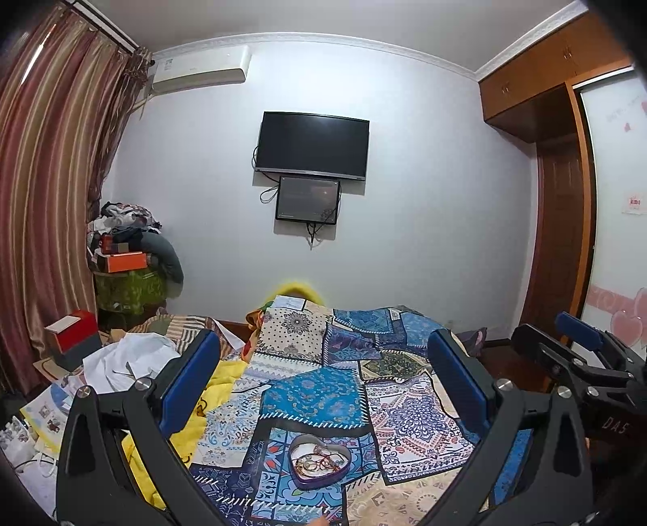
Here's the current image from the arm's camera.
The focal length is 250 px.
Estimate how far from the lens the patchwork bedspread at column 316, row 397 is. 0.49 m
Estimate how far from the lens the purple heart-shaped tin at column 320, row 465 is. 0.29 m
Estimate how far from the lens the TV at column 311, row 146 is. 1.53 m
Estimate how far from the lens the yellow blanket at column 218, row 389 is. 0.53 m
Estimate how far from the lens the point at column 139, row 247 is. 1.28 m
